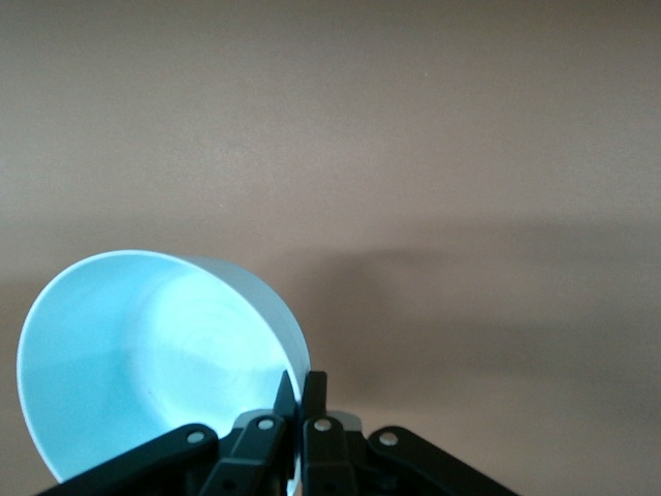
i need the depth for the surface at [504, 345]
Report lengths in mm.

277 millimetres

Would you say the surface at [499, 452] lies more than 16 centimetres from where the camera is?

yes

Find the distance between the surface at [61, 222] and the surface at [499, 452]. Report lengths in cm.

38.5 centimetres

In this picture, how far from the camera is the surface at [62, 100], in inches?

12.2 inches

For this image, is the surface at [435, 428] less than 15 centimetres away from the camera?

no

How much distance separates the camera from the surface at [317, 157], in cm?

28.3 centimetres

